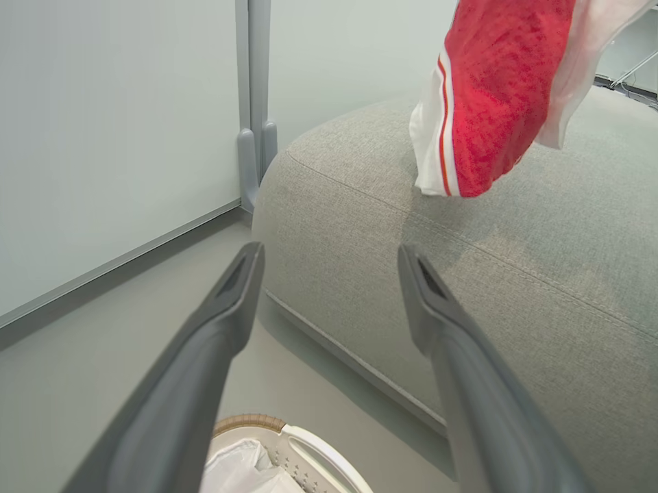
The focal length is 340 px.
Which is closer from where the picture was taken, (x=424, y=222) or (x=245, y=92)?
(x=424, y=222)

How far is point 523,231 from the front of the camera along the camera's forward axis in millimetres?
317

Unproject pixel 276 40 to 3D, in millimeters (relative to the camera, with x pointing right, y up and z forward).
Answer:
(-102, 406, 630)

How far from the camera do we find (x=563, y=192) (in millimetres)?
351

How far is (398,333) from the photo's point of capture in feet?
1.223

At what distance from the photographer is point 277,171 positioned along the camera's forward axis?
0.427 meters

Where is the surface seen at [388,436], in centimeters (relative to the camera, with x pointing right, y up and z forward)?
(8.7, -27.6, 48.7)

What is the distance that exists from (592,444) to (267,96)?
72.5 centimetres

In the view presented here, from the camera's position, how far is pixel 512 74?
229 mm

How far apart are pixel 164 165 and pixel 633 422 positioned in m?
0.680

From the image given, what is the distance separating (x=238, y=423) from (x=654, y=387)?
36.5 cm

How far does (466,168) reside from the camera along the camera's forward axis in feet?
0.843

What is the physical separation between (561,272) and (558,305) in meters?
0.029

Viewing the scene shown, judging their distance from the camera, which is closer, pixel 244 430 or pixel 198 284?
pixel 244 430

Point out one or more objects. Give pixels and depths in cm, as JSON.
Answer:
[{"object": "seat", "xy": [534, 273], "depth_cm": 29.8}]

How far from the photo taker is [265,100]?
68.1 cm

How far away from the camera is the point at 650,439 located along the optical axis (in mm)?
270
